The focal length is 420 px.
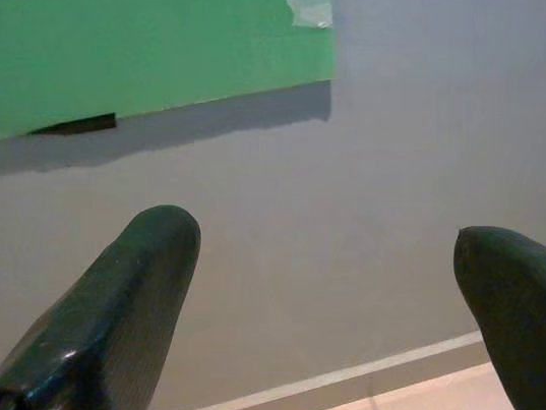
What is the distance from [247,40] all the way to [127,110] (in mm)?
131

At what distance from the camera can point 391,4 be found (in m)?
0.388

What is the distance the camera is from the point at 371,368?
812mm

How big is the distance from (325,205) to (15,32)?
0.364 metres

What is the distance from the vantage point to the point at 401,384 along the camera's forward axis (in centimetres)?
84.6

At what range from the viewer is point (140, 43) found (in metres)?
0.362

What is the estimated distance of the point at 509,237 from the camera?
0.083 meters

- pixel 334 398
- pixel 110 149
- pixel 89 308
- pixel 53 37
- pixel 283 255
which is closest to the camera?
pixel 89 308

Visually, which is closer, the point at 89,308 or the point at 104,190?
the point at 89,308

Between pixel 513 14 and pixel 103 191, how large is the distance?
1.571ft

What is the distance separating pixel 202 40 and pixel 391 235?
0.375m

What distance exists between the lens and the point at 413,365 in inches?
32.48

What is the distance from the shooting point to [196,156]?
1.485 feet

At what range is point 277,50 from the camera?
386mm

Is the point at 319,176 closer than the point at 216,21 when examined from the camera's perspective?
No

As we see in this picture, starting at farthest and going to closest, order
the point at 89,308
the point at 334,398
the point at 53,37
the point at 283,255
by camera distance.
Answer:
the point at 334,398 > the point at 283,255 > the point at 53,37 > the point at 89,308

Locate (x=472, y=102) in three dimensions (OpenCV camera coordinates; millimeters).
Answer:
(237, -122, 475)

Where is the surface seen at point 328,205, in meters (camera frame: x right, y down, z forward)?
(0.073, 0.000, 0.532)

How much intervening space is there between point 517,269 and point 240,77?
35.5 cm

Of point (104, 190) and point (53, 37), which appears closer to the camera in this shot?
point (53, 37)

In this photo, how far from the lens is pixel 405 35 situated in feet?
1.344

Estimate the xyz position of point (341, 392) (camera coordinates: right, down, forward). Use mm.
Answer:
(137, 374, 831)

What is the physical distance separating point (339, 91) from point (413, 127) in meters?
0.112
